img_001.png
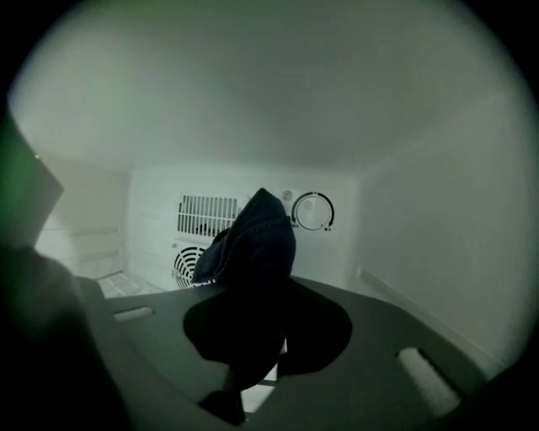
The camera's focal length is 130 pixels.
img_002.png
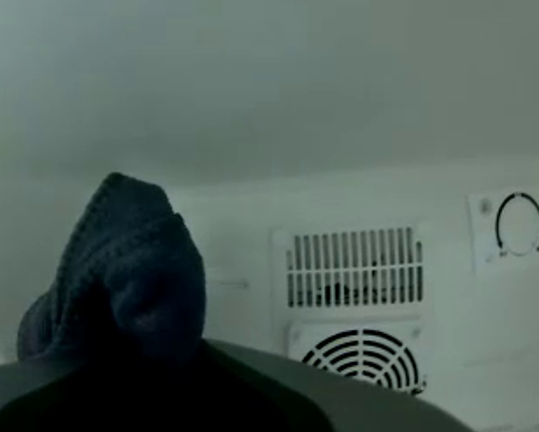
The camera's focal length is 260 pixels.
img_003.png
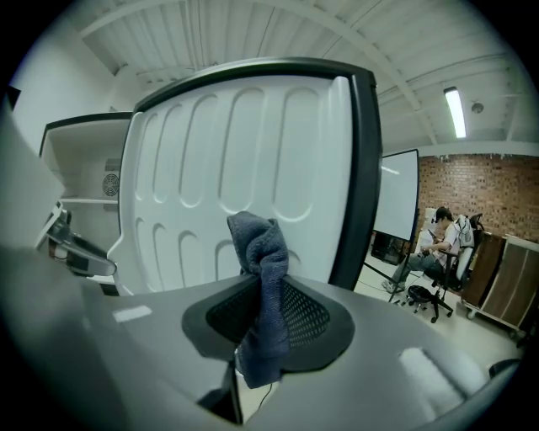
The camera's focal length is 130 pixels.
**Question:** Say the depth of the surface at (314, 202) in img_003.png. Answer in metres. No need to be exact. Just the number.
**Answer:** 0.12

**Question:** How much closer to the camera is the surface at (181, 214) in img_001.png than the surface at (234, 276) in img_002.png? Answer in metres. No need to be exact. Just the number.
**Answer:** 0.04

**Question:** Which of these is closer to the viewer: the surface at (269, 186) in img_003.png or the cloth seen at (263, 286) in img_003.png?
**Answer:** cloth seen at (263, 286) in img_003.png

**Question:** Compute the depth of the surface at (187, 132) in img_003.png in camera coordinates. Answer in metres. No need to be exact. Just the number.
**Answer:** 0.13

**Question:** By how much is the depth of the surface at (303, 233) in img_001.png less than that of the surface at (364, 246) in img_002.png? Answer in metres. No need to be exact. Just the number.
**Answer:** 0.05

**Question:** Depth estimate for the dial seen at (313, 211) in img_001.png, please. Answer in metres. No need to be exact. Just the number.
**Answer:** 0.13

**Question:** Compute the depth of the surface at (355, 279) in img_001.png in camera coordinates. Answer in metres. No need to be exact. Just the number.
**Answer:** 0.11

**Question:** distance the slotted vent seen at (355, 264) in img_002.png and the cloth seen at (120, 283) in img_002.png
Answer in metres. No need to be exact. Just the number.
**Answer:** 0.14

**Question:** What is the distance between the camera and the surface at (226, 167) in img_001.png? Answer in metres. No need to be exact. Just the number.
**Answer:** 0.13

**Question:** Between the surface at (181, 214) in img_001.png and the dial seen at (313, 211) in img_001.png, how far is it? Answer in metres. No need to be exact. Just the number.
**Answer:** 0.16

